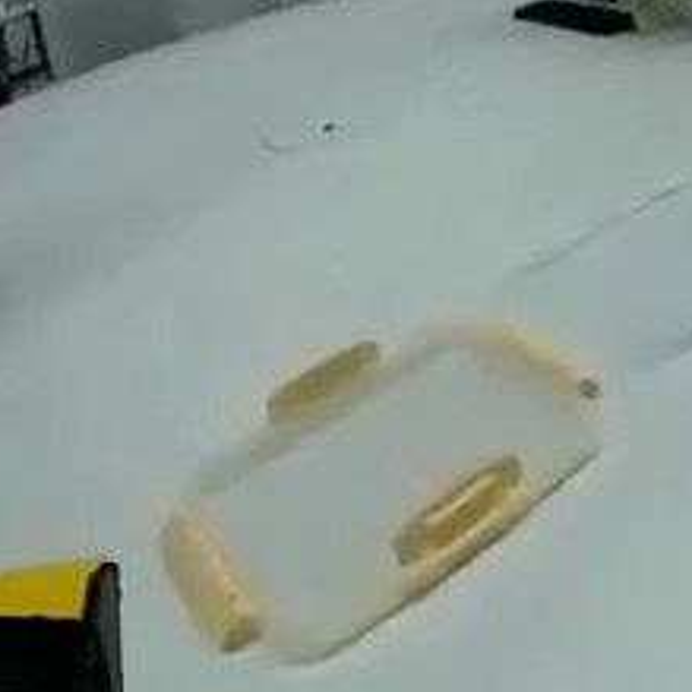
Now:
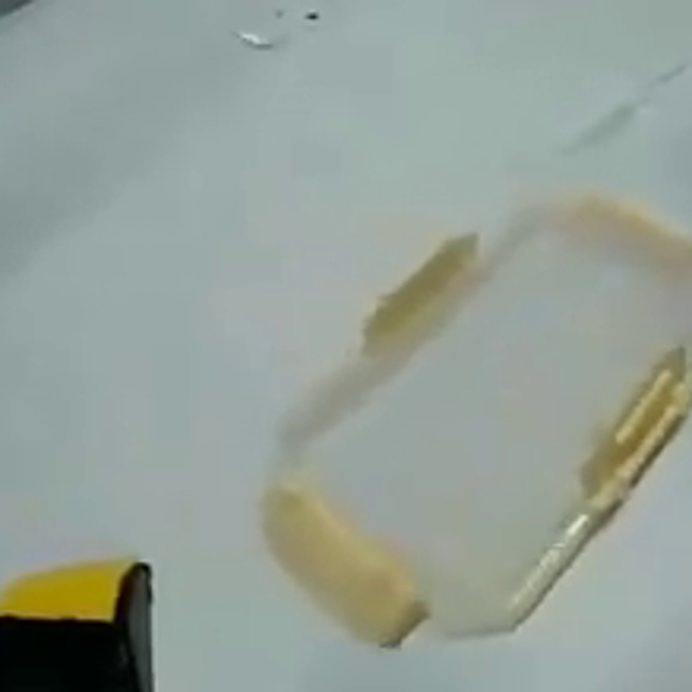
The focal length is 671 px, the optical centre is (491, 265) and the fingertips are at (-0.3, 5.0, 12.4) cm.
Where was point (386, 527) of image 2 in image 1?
[252, 565]
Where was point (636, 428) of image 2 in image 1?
[452, 517]
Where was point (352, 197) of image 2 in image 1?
[307, 297]
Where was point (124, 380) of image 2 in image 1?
[93, 416]
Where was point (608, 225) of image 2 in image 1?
[508, 349]
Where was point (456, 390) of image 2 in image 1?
[336, 467]
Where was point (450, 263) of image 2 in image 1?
[350, 364]
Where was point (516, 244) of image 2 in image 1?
[427, 357]
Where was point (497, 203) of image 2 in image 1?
[417, 317]
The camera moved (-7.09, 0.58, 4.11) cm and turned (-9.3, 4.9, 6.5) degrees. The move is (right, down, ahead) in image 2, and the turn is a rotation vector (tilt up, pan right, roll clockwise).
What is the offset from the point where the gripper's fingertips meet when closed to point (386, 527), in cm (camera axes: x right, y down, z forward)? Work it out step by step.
Same point in image 1: (252, 565)
Lens distortion: too large to triangulate
Estimated depth ≈ 20.8 cm
Right of the camera ≈ -3.5 cm
Down from the camera ≈ 8.6 cm
Offset = (right, down, depth) - fingertips = (-3.5, 8.6, 20.8) - (-0.3, 5.0, 12.4) = (-3.2, 3.6, 8.4) cm
If I closed now, would that point be between the fingertips? no
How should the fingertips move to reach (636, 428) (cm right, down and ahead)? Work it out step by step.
Same point in image 1: (452, 517)
Lens distortion: small
With the camera's turn undone = (452, 517) rotated by (9.3, -4.9, -6.5) degrees = (419, 406)
Parallax in x = 419 - 636 = -217 px
Pixels from centre = 419 - 491 = -72 px
Depth = (focal length * move right - pixels from centre * move ahead) / parallax = (671 * (-7.09) - (-72) * 4.11) / (-217) = (-4757.39 - (-295.92)) / (-217) = -4461.47 / (-217) = 20.6 cm
Right of the camera ≈ 4.6 cm
Down from the camera ≈ 5.2 cm
Offset = (right, down, depth) - fingertips = (4.6, 5.2, 20.6) - (-0.3, 5.0, 12.4) = (4.9, 0.2, 8.2) cm
If I closed now, would that point be between the fingertips? no
